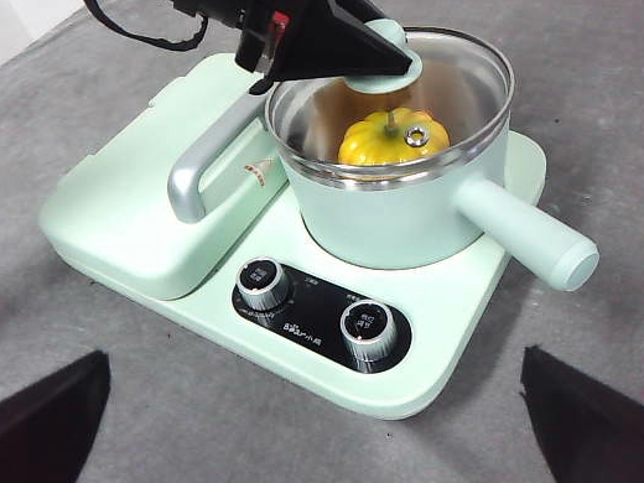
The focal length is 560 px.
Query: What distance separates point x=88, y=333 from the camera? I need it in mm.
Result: I'd say 474 millimeters.
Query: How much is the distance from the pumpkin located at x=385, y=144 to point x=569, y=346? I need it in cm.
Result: Roughly 18.5 centimeters in a straight line.
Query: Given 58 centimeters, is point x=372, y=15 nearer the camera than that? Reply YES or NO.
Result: YES.
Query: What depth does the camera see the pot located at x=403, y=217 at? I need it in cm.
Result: I'd estimate 34.3 centimeters.
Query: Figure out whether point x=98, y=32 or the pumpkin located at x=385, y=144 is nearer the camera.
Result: Pretty sure it's the pumpkin located at x=385, y=144.
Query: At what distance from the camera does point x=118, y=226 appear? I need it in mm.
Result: Somewhere near 421 millimeters.
